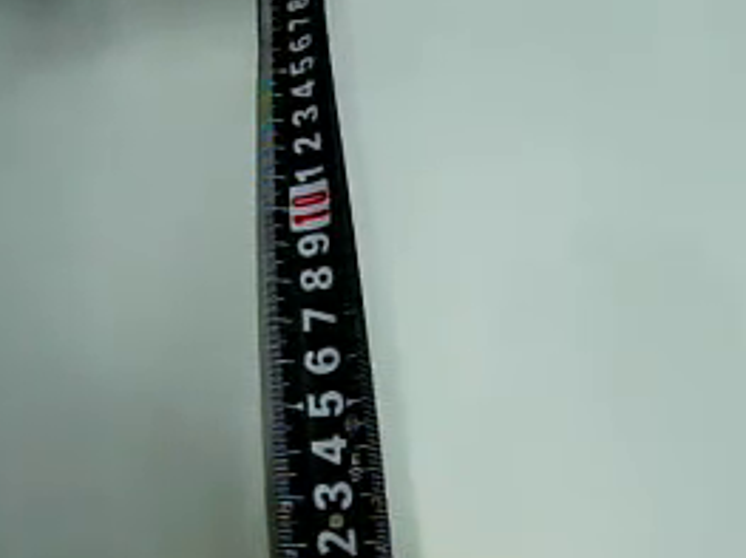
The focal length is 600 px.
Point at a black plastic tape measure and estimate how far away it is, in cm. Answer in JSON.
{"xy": [324, 471], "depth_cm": 11.8}
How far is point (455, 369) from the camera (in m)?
0.144
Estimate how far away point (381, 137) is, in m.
0.166
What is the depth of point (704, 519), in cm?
12.9
